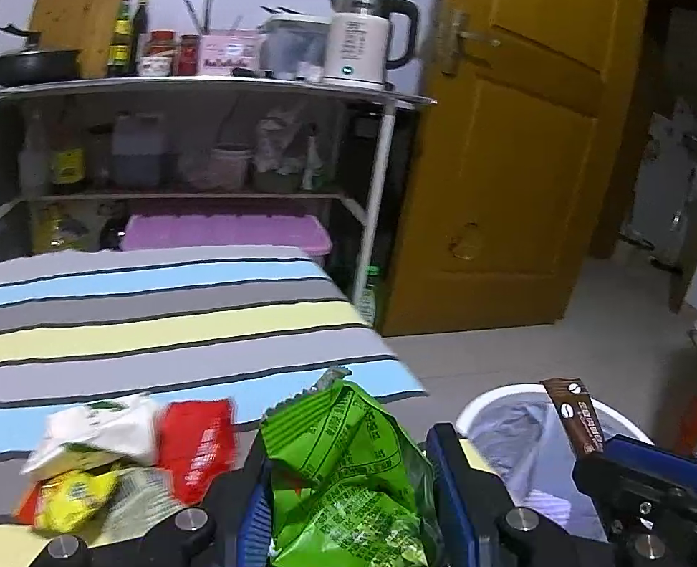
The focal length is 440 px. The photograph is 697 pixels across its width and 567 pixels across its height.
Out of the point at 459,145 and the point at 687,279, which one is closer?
the point at 459,145

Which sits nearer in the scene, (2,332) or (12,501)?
(12,501)

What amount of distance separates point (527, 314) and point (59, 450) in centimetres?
158.8

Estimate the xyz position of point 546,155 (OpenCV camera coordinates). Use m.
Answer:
(0.616, -0.412, 1.250)

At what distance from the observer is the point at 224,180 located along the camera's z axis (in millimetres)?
1196

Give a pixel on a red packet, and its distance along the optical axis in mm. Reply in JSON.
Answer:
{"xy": [200, 449], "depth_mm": 241}

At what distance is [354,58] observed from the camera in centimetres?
87.7

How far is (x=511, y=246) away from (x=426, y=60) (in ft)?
2.122

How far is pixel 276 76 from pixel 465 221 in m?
0.674

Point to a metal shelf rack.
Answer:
(177, 92)

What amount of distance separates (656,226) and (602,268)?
102.4 centimetres

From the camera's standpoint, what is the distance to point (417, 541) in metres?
0.092

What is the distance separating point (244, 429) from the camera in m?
0.278

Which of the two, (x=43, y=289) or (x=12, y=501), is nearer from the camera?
(x=12, y=501)

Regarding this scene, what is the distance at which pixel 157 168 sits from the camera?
1.120m

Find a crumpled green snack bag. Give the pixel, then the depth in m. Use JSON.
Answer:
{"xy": [356, 500], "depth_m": 0.099}

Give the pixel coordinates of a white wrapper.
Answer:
(98, 427)

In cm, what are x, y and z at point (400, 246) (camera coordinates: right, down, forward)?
(14.5, -10.3, 122.6)

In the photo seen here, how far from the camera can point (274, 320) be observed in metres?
0.404

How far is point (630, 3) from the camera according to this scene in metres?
1.069

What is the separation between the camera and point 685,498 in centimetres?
10.5

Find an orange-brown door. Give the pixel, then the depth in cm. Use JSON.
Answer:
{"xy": [521, 105], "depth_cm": 113.6}

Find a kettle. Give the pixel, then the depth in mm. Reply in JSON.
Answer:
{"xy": [356, 41], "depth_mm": 859}
